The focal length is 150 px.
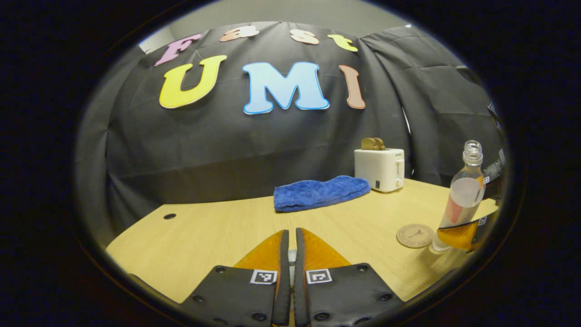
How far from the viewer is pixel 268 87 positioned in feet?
1.778

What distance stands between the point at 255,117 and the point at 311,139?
25.7 centimetres

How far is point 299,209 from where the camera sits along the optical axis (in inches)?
17.31

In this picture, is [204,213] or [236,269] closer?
[236,269]

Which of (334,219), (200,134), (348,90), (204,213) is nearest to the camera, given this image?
(334,219)

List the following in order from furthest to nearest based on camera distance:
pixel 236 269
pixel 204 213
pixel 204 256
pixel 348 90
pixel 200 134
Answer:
pixel 348 90 > pixel 200 134 > pixel 204 213 > pixel 204 256 > pixel 236 269

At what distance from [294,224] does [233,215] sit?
21.3cm

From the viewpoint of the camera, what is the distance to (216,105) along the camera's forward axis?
1.656 feet

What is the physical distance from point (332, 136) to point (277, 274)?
63.7 centimetres

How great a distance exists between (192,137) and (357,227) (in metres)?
0.672

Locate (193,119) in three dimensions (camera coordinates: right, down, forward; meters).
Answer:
(-0.406, -0.234, 0.484)

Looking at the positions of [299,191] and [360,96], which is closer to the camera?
[299,191]

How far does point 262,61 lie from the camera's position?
52.0 centimetres

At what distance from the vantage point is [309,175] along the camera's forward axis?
625 mm

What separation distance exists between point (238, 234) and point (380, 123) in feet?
2.790

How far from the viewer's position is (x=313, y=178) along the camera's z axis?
0.631 meters

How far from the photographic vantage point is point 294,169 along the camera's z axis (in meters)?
0.608

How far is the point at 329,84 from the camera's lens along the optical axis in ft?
1.906

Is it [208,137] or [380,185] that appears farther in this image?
[208,137]

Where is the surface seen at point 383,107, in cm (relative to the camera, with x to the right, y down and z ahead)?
(53.7, -39.2, 63.2)

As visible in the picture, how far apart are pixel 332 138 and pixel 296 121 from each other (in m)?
0.182

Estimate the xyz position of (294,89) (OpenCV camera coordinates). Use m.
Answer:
(0.024, -0.395, 0.560)

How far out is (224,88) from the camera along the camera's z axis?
504mm
